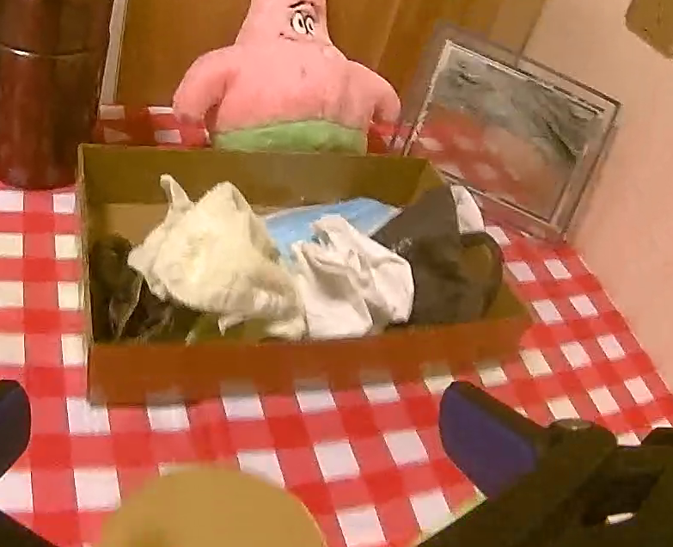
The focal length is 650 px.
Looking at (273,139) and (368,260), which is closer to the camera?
(368,260)

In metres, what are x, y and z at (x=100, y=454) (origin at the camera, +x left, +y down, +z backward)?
(0.146, 0.118, -0.378)

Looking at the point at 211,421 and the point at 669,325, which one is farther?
the point at 669,325

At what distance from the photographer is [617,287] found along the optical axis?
66.7 centimetres

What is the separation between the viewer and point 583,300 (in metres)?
0.649

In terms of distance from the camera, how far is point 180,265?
1.308 feet

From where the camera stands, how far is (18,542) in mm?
61

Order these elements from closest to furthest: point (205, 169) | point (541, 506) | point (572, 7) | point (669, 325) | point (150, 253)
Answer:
point (541, 506)
point (150, 253)
point (205, 169)
point (669, 325)
point (572, 7)

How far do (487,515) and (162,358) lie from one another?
0.329 metres

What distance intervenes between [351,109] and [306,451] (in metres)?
0.323

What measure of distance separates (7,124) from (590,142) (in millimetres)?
577

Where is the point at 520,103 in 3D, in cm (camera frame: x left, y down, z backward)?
(-19.9, -17.5, -64.7)

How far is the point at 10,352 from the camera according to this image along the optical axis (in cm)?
40.3

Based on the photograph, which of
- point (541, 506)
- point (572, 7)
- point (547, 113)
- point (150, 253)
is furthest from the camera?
point (572, 7)

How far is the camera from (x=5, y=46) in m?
0.439

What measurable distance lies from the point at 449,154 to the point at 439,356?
0.277m

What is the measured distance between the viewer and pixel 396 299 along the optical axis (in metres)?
0.475

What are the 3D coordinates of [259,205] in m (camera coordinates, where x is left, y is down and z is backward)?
(0.072, -0.063, -0.595)

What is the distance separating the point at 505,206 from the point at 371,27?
0.253 m

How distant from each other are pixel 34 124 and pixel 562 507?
52.2 centimetres

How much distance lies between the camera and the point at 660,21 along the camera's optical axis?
0.582 metres

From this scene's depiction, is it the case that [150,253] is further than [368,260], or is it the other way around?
[368,260]

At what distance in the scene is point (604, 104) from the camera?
0.630 metres
